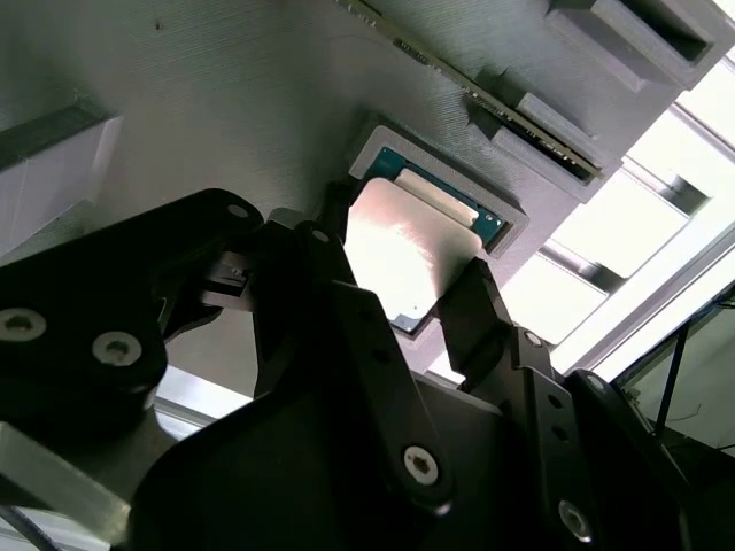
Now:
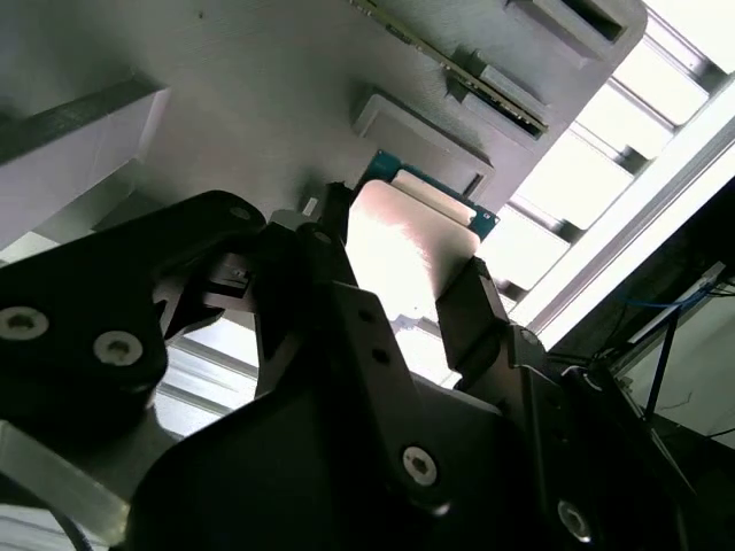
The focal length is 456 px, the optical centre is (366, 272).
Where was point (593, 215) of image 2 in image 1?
[638, 262]
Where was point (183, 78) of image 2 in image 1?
[139, 104]
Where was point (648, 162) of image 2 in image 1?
[706, 200]
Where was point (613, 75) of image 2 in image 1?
[677, 100]
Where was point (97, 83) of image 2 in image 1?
[31, 109]
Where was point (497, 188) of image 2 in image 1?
[527, 235]
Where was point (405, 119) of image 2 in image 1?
[417, 156]
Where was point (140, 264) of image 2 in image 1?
on the gripper
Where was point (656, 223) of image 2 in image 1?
[713, 271]
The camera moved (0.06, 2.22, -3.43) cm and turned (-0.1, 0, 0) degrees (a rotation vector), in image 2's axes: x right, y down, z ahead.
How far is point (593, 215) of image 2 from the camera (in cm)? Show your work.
In image 1: (638, 262)
Lens distortion: small
Without the rotation = (638, 262) rotated by (0.1, 0, 0) degrees = (638, 261)
Disparity in y = 261 − 215 = 46 px
Pixels from centre = 261 − 272 = -11 px
Depth = (focal length × move down − pixels from centre × move ahead) ÷ disparity = (456 × 2.22 − (-11) × (-3.43)) ÷ 46 = (1012.32 − 37.73) ÷ 46 = 974.59 ÷ 46 = 21.2 cm
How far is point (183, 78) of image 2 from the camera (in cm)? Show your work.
In image 1: (139, 104)
Lens distortion: small
Without the rotation = (139, 104) rotated by (0.1, 0, 0) degrees = (139, 103)
Disparity in x = 139 − 183 = -44 px
Pixels from centre = 139 − 366 = -227 px
Depth = (focal length × move right − pixels from centre × move ahead) ÷ disparity = (456 × 0.06 − (-227) × (-3.43)) ÷ (-44) = (27.36 − 778.61) ÷ (-44) = -751.25 ÷ (-44) = 17.1 cm
